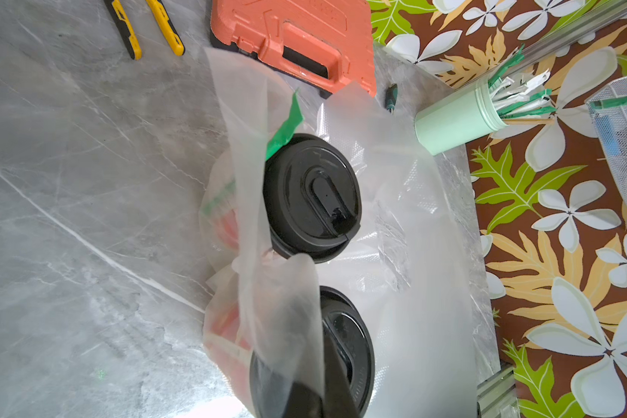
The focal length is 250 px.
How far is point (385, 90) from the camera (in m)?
0.549
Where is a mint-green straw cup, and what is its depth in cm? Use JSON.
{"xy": [462, 117], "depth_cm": 50.4}
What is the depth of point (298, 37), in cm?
36.0
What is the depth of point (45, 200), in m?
0.226
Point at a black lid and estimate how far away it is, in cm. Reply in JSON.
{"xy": [312, 200], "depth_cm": 16.7}
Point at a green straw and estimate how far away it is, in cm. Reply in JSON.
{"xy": [607, 102], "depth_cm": 45.2}
